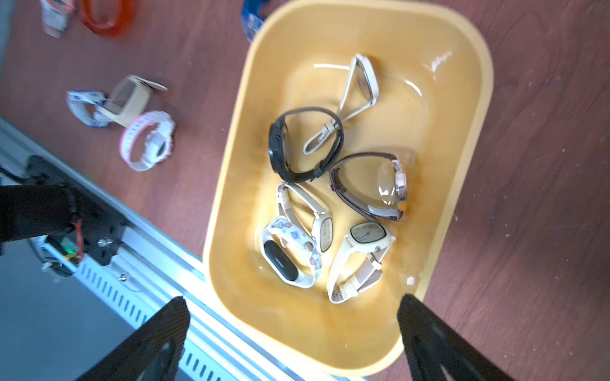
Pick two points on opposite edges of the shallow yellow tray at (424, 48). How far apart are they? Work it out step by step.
Physical size: about 16.8 cm
Edges: (225, 147), (454, 208)
Apparent size = sqrt((454 - 225)^2 + (208 - 147)^2) = 237 px
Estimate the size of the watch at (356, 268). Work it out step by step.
Physical size: about 7.4 cm
Edges: (345, 300), (374, 222)
Apparent size = sqrt((374 - 345)^2 + (300 - 222)^2) = 83 px
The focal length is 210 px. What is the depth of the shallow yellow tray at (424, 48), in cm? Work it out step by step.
Distance = focal length * physical size / apparent size = 210 * 16.8 / 237 = 14.9 cm
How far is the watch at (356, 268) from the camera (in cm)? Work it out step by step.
Distance = focal length * physical size / apparent size = 210 * 7.4 / 83 = 18.7 cm
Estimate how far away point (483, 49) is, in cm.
13.0
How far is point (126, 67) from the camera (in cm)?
26.7
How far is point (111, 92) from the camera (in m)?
0.273
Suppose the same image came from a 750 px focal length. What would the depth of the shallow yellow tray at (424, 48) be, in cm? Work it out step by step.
Distance = focal length * physical size / apparent size = 750 * 16.8 / 237 = 53.2 cm
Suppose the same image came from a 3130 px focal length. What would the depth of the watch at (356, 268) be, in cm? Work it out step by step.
Distance = focal length * physical size / apparent size = 3130 * 7.4 / 83 = 279.1 cm
